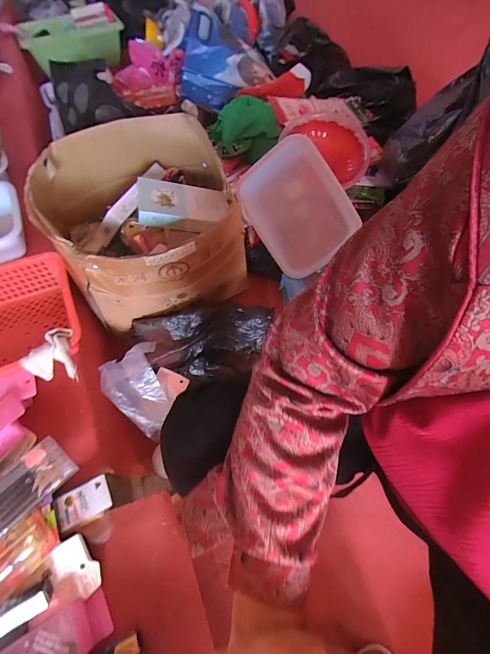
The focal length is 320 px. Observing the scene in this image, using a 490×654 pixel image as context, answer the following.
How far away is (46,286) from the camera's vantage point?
2.229 ft

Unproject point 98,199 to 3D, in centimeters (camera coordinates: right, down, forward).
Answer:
(-37.4, -32.5, 81.2)

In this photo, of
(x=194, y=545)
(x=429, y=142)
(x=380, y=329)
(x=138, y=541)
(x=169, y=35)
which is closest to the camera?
(x=380, y=329)

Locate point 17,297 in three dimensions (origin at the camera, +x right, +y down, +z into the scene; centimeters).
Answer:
(-48.0, -6.2, 67.0)

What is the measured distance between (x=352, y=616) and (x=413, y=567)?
0.472 feet

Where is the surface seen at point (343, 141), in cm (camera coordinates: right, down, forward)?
(27.3, -51.2, 87.9)

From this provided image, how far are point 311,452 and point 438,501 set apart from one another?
0.09 metres

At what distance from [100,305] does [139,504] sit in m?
0.40

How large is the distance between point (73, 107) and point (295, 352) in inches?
41.12

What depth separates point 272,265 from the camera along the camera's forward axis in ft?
2.83

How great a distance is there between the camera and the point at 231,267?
0.76 meters

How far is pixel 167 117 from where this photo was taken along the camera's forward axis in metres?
0.68

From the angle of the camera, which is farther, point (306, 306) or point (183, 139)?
point (183, 139)

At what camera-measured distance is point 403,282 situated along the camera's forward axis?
16.9 centimetres

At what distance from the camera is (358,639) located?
0.54 m

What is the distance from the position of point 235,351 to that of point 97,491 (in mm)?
423

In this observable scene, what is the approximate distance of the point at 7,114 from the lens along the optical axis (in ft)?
3.43

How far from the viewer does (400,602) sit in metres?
0.57

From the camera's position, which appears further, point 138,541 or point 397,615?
point 397,615

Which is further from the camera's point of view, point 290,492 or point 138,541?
point 138,541

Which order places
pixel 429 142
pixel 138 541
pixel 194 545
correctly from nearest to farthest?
pixel 194 545 → pixel 138 541 → pixel 429 142

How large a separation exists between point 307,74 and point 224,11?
2.267 ft

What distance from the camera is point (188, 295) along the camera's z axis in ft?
2.29
